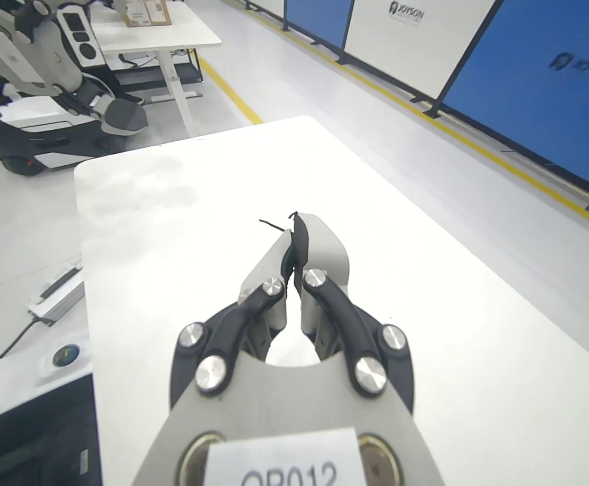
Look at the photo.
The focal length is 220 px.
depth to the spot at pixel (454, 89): 1824 mm.
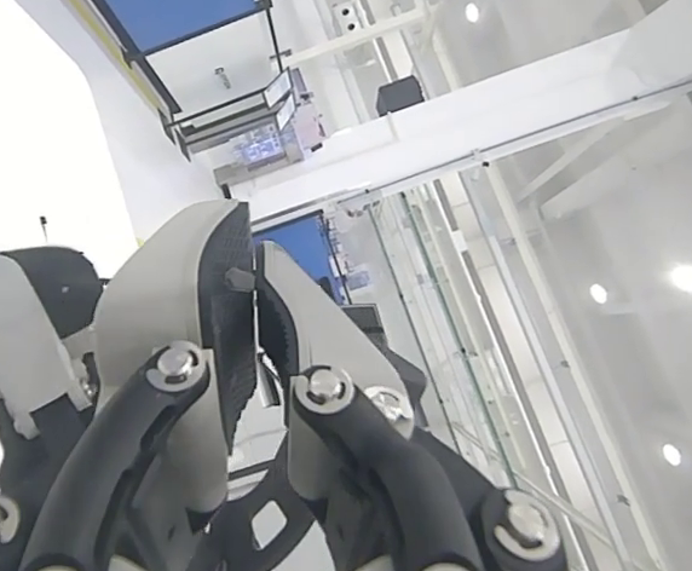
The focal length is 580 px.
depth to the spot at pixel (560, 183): 4461 mm.
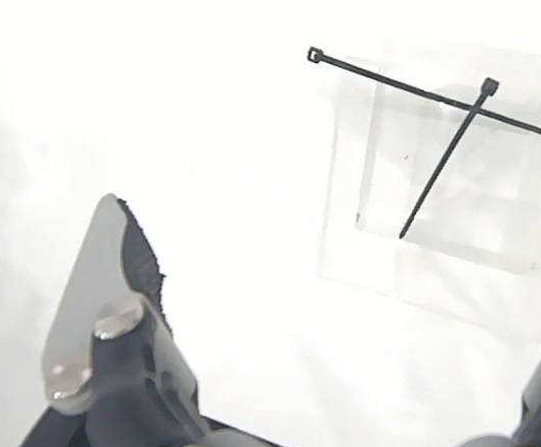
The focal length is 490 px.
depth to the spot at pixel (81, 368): 87 mm.
